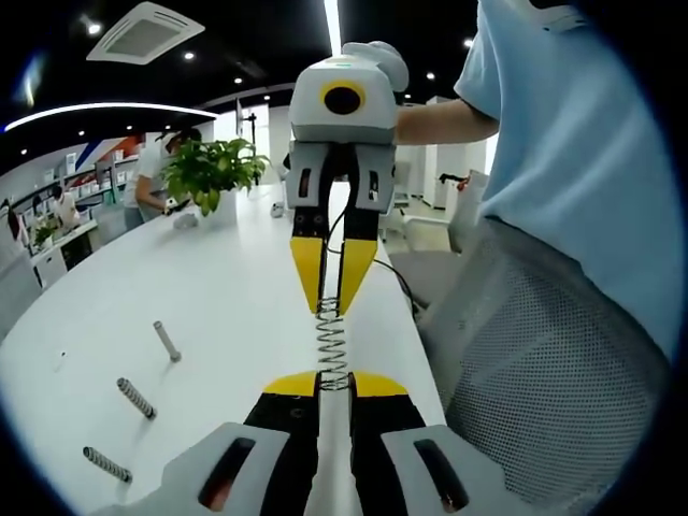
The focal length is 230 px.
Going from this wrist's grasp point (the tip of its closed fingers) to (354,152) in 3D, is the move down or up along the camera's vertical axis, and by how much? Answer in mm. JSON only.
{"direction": "up", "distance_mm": 146}

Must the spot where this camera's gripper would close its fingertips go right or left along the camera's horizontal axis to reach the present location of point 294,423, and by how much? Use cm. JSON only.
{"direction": "left", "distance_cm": 1.8}

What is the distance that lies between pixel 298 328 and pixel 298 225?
0.584ft

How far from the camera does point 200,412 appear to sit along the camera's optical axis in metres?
0.16

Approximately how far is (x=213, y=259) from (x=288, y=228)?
0.26 metres

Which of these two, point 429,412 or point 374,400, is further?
point 429,412

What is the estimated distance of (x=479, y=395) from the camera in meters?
0.17

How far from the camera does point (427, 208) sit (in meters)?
4.34

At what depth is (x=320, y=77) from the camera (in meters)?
0.10

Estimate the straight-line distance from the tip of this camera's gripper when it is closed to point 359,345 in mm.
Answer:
147

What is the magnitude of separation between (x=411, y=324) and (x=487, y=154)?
4.90 metres

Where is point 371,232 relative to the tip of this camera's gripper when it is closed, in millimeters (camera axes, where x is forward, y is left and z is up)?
(24, -17, 80)

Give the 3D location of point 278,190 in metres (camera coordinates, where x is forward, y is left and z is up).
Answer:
(1.456, 0.409, 0.522)

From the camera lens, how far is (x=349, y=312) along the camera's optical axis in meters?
0.31

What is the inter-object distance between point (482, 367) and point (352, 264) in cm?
18.1

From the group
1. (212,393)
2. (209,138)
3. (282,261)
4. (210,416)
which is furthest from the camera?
(209,138)

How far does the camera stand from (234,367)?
0.716ft

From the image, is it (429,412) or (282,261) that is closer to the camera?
(429,412)

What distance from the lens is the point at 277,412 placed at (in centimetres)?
6.4

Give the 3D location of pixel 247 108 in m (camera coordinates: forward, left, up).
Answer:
(4.260, 2.247, 3.931)

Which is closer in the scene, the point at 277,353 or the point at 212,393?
the point at 212,393

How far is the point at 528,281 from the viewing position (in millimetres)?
158

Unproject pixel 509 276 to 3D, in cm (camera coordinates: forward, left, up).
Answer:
(18.4, -17.4, -1.0)

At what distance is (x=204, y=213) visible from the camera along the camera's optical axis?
0.62 meters

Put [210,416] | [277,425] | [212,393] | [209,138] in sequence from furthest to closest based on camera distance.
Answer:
[209,138], [212,393], [210,416], [277,425]

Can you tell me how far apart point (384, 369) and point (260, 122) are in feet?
19.30

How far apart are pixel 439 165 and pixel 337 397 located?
474.5cm
